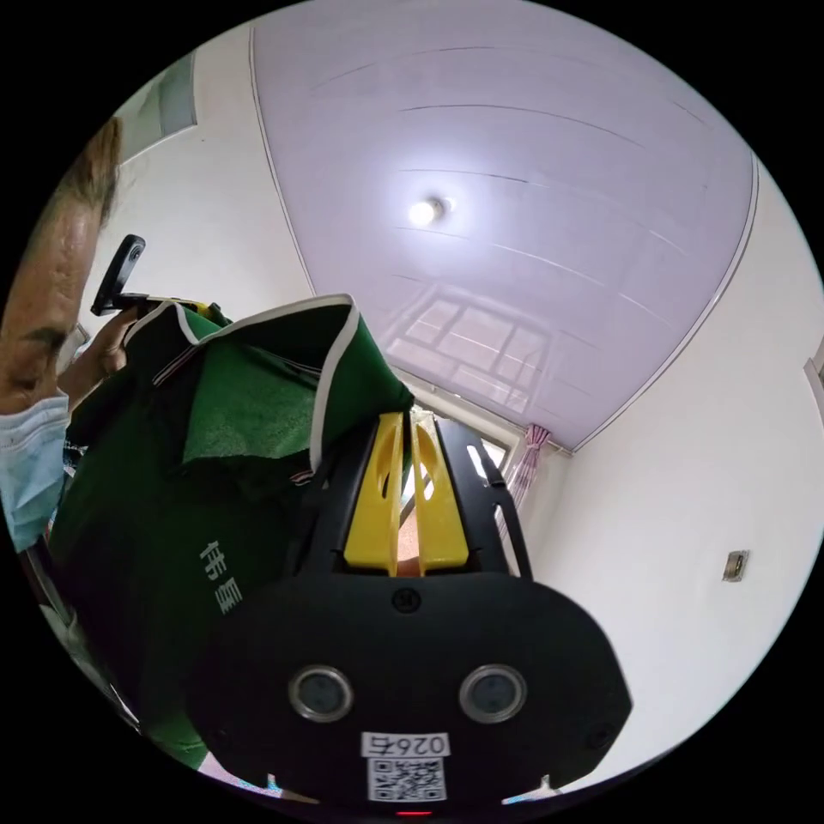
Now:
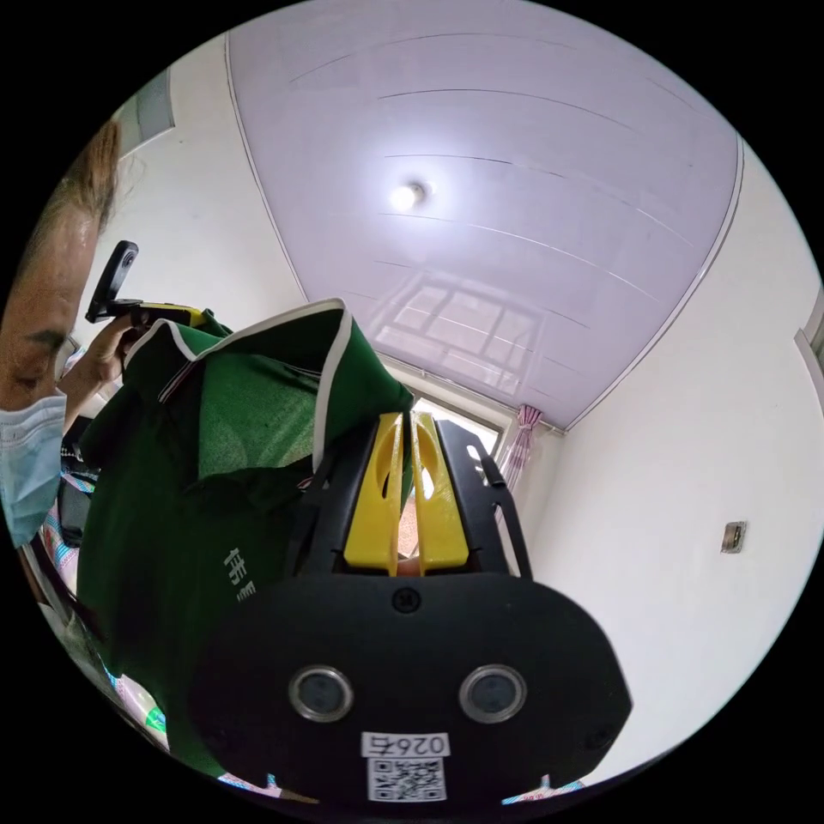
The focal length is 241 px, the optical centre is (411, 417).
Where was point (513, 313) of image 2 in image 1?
[524, 331]
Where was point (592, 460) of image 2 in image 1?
[598, 482]
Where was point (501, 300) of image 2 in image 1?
[513, 318]
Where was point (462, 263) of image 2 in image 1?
[476, 281]
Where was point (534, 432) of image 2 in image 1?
[541, 452]
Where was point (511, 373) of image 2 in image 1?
[520, 392]
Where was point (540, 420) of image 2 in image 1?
[548, 439]
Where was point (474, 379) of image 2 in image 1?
[483, 396]
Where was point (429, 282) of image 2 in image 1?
[442, 297]
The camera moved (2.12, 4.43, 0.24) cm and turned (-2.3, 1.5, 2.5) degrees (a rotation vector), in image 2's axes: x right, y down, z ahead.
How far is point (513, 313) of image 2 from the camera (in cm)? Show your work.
In image 1: (524, 331)
Lens distortion: too large to triangulate
Depth by eye ≈ 181.4 cm
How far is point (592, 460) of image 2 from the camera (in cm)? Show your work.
In image 1: (598, 482)
Lens distortion: too large to triangulate
Depth by eye ≈ 162.9 cm
